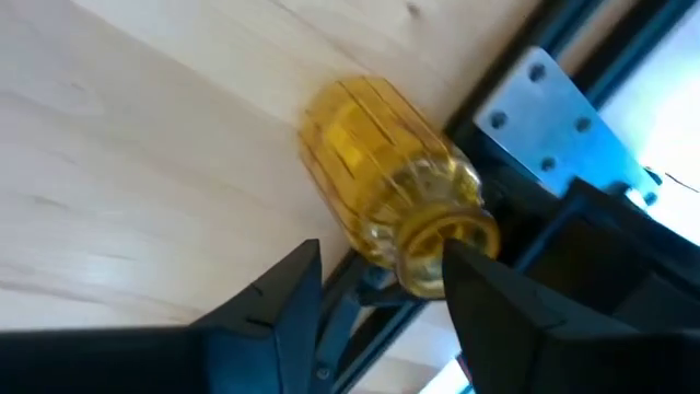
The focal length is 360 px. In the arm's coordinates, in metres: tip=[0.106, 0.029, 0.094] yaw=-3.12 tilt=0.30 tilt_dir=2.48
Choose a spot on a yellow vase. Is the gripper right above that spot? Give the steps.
Yellow vase: at (397, 180)
Going straight down, the gripper lands at: (369, 230)
Offset right in the image ≈ 0.011 m
Offset up in the image ≈ 0.015 m
Image right, in the arm's axes = (cos(yaw), sin(yaw)) = (cos(-3.12), sin(-3.12)) = (-1.000, -0.022)
Image up, in the arm's axes = (-sin(yaw), cos(yaw)) = (0.022, -1.000)
Move = offset right × image right + offset up × image up = 0.011 × (-1.000, -0.022) + 0.015 × (0.022, -1.000) = (-0.011, -0.015) m
Target = tip + move = (0.106, 0.029) + (-0.011, -0.015) = (0.095, 0.014) m
Distance to move = √((-0.011)² + (-0.015)²) = 0.019 m
Lined up (within 0.02 m)? 0.019 < 0.02, so yes
